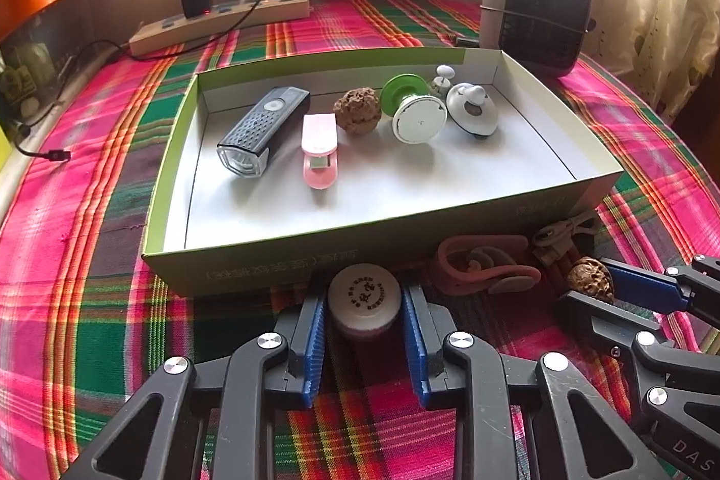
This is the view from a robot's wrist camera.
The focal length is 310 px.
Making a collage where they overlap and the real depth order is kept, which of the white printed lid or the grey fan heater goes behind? The grey fan heater
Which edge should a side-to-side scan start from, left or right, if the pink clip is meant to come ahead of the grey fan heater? Left
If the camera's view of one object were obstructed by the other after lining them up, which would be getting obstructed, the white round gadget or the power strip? The power strip
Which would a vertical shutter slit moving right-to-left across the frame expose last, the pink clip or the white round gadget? The pink clip
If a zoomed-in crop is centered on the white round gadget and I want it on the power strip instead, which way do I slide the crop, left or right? Left
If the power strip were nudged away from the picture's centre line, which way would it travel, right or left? Left
